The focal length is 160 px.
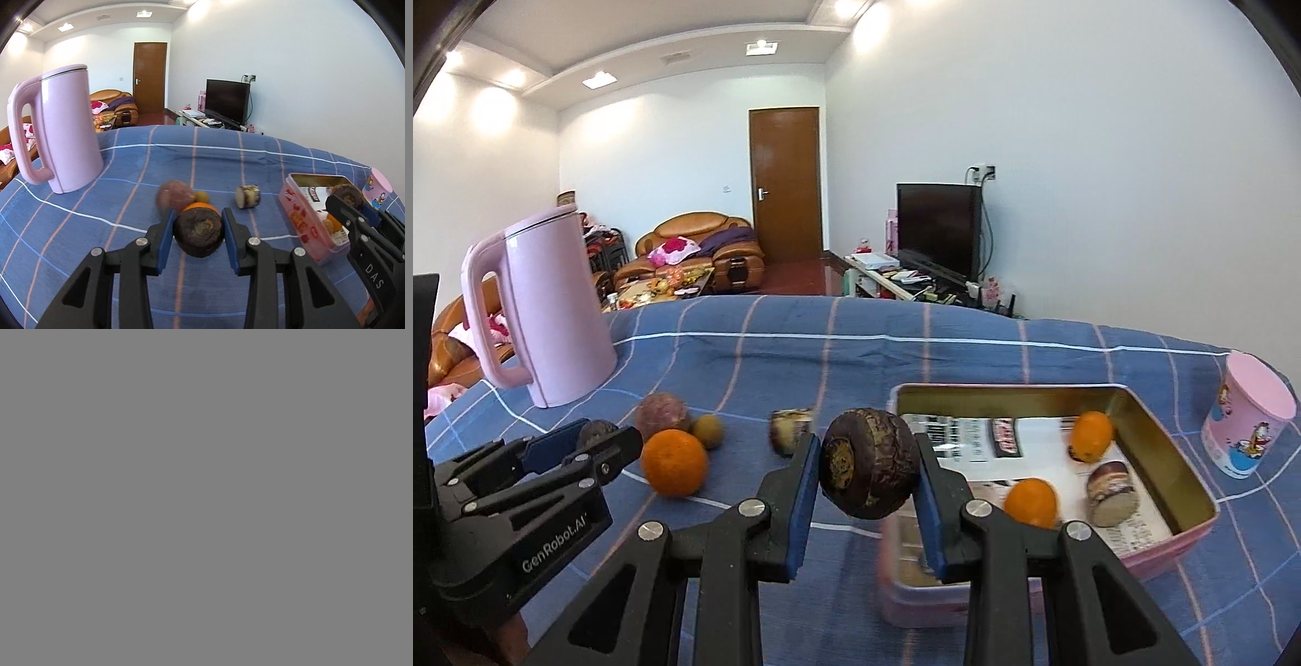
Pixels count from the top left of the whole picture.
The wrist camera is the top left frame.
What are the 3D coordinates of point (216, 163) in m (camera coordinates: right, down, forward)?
(0.033, -0.017, 0.283)

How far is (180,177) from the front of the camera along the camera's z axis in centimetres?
26.7

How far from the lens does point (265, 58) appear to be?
111.2 cm

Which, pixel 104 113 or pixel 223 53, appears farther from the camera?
pixel 104 113

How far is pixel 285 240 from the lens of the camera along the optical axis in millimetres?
169

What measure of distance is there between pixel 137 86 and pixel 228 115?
304.8 cm

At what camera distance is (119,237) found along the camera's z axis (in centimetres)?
15.8

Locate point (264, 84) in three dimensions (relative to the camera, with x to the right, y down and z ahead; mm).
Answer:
(646, -875, 1242)

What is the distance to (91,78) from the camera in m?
2.61

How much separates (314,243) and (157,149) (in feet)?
1.00

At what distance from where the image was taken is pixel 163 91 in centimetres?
380.0

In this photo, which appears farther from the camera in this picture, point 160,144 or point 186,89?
point 186,89

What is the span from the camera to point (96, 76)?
2.65m

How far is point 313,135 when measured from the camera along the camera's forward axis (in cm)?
94.2

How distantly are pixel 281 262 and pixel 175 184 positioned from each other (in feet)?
0.48

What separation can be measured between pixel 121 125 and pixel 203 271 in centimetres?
319.6

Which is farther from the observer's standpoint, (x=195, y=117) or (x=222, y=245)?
(x=195, y=117)
